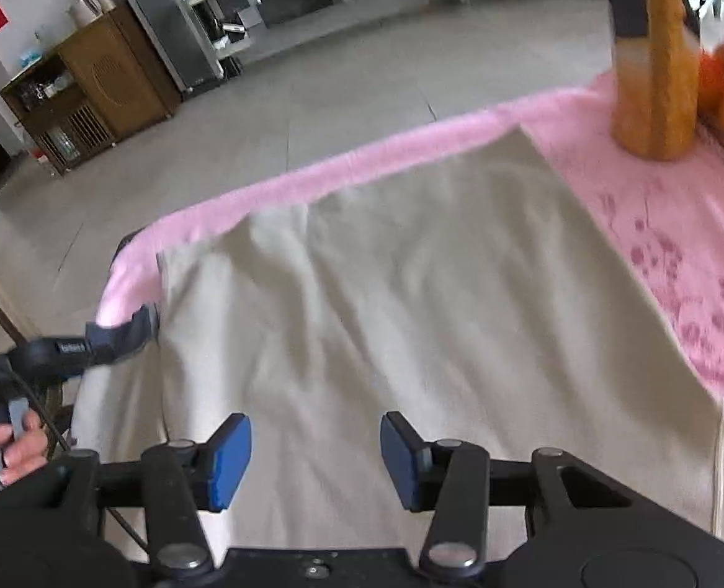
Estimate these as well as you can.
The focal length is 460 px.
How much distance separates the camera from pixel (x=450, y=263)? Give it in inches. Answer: Roughly 13.6 in from the viewpoint.
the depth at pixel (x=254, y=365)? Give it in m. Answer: Roughly 0.334 m from the viewpoint.
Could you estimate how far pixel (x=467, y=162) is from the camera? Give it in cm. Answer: Looks like 41.8 cm.
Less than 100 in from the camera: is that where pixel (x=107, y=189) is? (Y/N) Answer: Y
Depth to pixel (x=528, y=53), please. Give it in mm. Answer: Somewhere near 1395 mm.
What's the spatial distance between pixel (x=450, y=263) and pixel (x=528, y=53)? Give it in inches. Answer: I'd say 56.6 in.
